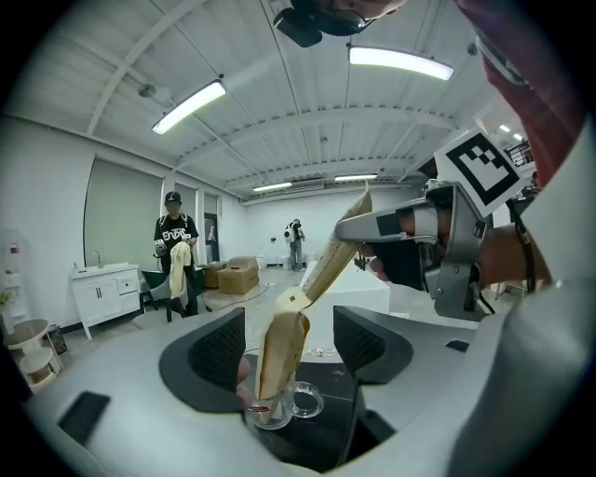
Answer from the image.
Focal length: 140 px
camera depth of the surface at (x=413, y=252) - 0.4 feet
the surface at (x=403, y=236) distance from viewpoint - 0.4 feet
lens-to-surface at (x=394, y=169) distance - 10.5 feet
